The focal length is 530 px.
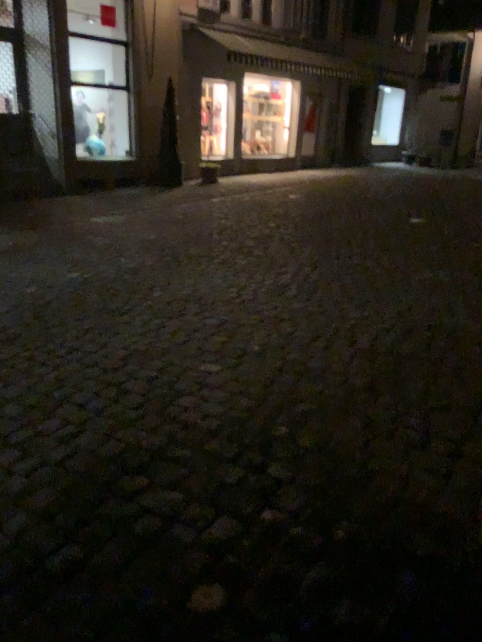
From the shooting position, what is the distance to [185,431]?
2.50 m

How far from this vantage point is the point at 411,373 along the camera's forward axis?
2967mm

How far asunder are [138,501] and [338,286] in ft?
10.2

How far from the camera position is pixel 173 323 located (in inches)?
152

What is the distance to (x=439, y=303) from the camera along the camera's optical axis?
13.5 ft

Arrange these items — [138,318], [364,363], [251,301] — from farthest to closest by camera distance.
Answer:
[251,301]
[138,318]
[364,363]

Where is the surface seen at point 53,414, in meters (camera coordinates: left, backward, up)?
(0.96, -2.70, -0.51)

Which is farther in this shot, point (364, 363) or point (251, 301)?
point (251, 301)

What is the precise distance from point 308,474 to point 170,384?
3.64 ft

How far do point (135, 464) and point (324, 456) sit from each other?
809 mm

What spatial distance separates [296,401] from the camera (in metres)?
2.75

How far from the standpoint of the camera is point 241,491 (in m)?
2.06

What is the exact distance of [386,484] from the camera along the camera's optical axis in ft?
6.74

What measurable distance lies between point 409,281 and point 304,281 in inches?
37.2

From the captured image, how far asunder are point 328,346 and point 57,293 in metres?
2.55

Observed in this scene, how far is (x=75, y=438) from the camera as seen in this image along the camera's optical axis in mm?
2465

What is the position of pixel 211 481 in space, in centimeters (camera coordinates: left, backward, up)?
(12, -212, -68)

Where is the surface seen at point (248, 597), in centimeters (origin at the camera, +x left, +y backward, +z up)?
(-3, -160, -86)

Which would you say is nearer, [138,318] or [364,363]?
[364,363]

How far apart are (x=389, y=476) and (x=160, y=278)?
3.34 m

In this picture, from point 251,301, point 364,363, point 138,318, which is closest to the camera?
point 364,363

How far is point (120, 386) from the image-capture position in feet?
9.73
